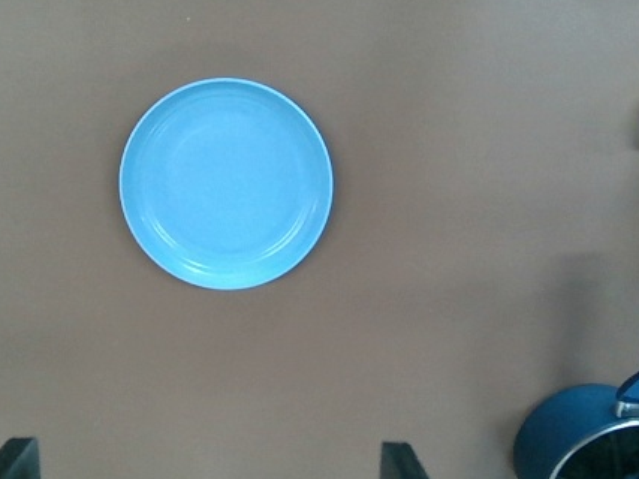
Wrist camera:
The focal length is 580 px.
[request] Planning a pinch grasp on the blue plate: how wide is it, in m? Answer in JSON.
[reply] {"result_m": 0.200}
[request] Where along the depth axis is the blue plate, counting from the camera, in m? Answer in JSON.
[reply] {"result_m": 0.554}
